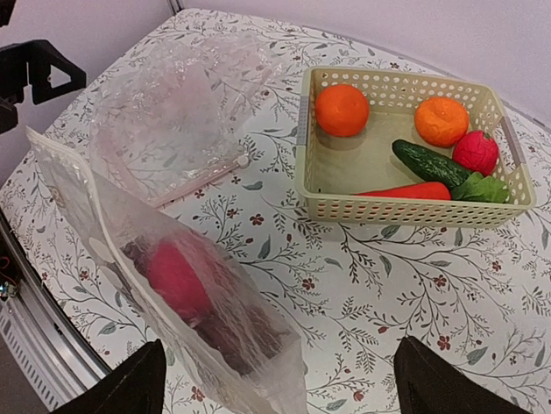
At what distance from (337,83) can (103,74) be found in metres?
0.564

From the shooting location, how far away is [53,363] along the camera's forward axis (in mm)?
310

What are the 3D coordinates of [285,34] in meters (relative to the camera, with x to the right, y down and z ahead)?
(0.020, -0.367, 0.565)

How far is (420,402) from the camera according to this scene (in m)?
0.075

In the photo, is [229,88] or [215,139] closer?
[215,139]

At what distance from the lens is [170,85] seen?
0.524m

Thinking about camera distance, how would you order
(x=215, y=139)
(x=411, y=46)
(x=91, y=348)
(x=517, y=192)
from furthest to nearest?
1. (x=411, y=46)
2. (x=215, y=139)
3. (x=91, y=348)
4. (x=517, y=192)

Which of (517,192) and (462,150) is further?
(462,150)

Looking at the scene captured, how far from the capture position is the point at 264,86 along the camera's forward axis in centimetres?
49.2

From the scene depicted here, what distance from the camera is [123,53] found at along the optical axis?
68.1 centimetres

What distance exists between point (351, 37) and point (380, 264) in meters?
0.484

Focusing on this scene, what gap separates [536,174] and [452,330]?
12.08 inches

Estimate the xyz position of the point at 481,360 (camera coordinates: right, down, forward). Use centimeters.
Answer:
(24.6, 18.4, 26.5)

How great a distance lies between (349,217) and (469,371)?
24.4 centimetres

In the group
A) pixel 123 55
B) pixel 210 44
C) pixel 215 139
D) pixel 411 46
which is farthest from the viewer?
pixel 123 55

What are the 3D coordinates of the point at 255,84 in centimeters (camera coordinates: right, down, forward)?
(-3.6, -21.5, 49.7)

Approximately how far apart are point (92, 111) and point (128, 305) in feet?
1.389

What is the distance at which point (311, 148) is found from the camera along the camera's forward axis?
36.3 cm

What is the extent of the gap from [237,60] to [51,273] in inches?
20.15

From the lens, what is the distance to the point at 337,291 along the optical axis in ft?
1.081

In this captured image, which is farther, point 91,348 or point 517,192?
point 91,348

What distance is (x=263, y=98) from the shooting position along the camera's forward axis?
1.568 feet

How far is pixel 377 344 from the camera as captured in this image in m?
0.297
